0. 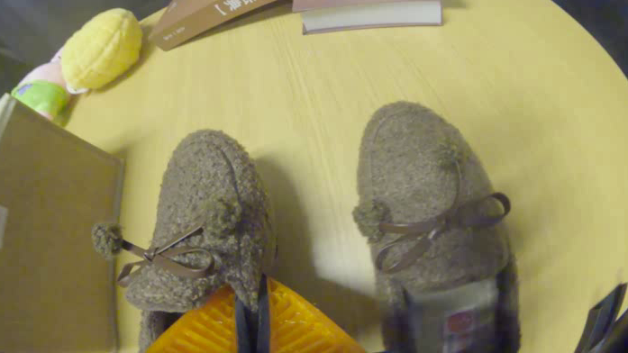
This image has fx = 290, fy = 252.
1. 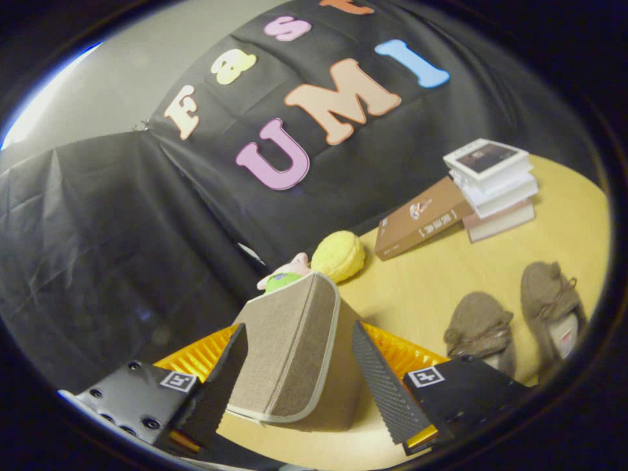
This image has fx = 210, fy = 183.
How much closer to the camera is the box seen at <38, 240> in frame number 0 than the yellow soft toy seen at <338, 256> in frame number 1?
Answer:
37.9 centimeters.
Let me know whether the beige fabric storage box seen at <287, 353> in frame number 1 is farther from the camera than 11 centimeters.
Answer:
Yes.
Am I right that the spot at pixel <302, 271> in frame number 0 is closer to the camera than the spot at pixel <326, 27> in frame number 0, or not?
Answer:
Yes.
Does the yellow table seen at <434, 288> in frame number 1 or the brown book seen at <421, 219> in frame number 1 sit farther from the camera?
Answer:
The brown book.
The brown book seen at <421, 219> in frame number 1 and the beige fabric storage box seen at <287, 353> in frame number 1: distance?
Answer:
Roughly 45.2 centimeters.
